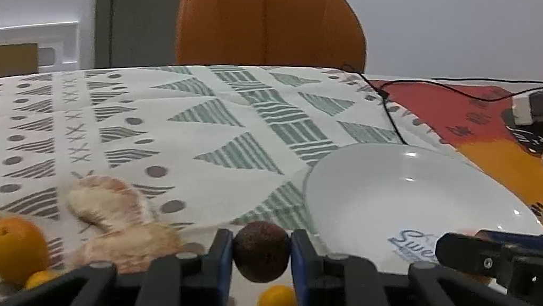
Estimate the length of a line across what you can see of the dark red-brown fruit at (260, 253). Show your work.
Physical span ≈ 2.3 cm
Opposite edges: (259, 282), (263, 222)
Span in pixels = sqrt((263 - 259)^2 + (282 - 222)^2) = 60 px
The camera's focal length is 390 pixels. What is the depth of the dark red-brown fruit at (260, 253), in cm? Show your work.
Distance = focal length * physical span / span in pixels = 390 * 2.3 / 60 = 14.9 cm
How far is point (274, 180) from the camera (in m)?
0.331
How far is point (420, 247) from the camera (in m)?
0.274
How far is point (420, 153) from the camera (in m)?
0.339
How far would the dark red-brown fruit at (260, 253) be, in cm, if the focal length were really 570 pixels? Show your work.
Distance = focal length * physical span / span in pixels = 570 * 2.3 / 60 = 21.9 cm
